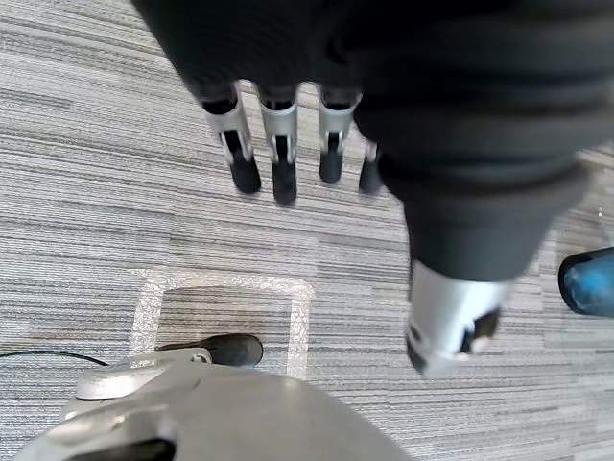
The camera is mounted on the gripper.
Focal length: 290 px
Question: Give a pixel on the taped square, and its distance along the optical axis in cm. Don't guess: give 'null' if it isn't shown.
Answer: (226, 280), 54.9 centimeters

Question: How far does point (207, 151) sit from point (436, 253)? Use cm. Tell me briefly.
Answer: 58.5 centimeters

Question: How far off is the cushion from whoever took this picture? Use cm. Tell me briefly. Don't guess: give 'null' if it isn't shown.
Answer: null

